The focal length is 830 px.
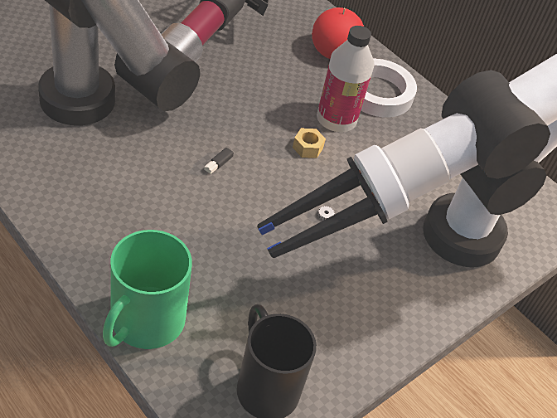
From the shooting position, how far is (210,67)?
1276 millimetres

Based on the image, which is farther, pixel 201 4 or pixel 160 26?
pixel 160 26

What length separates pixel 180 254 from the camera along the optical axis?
92.2 centimetres

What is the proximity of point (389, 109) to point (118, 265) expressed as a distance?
0.518m

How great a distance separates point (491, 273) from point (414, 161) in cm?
27.5

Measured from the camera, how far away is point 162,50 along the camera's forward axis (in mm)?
1100

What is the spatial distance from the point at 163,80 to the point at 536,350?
3.682 ft

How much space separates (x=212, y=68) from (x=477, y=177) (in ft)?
1.551

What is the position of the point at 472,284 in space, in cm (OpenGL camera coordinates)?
(24.7, -9.7, -107.2)

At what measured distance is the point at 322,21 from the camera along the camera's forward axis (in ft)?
4.226

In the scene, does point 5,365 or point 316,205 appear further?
point 5,365

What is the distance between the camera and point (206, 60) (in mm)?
1287

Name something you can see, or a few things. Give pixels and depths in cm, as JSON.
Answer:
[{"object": "nut", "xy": [311, 138], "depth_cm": 119.3}, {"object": "mug", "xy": [147, 272], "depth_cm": 96.8}, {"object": "bottle", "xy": [346, 82], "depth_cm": 115.4}]

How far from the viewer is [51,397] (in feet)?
5.180

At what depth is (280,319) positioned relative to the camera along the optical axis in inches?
34.59

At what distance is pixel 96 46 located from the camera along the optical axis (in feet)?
3.613

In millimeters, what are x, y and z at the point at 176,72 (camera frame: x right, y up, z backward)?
(-135, 181, -1108)

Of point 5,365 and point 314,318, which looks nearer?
point 314,318
